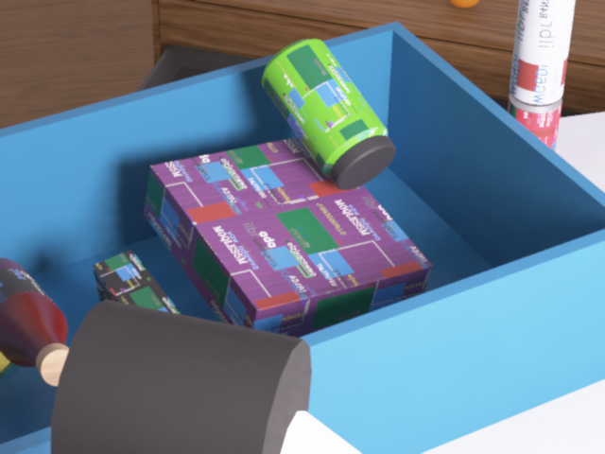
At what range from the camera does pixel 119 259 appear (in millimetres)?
1433

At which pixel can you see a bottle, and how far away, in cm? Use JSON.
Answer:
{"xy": [30, 323], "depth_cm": 129.9}

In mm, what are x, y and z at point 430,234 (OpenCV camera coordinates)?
(131, 7, 1630)

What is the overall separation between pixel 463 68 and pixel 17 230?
1188mm

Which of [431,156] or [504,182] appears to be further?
[431,156]

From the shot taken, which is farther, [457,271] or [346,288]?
[457,271]

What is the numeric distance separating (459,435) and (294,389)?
589mm

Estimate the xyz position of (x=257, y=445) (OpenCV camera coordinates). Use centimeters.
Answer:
(-2.2, 10.7, 78.4)

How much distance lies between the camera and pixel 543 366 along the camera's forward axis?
1.403 meters

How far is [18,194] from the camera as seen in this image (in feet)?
4.933

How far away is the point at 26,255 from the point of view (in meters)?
1.549

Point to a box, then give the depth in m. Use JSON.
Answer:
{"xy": [281, 239], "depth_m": 1.424}

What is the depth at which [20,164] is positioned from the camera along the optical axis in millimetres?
1486

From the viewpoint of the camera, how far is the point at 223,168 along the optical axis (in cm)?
149.0

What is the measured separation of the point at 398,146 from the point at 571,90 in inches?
35.59

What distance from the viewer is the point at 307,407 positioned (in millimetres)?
877

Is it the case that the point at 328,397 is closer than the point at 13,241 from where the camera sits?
Yes

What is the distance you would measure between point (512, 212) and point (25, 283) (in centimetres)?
46.9

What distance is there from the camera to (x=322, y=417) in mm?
1288
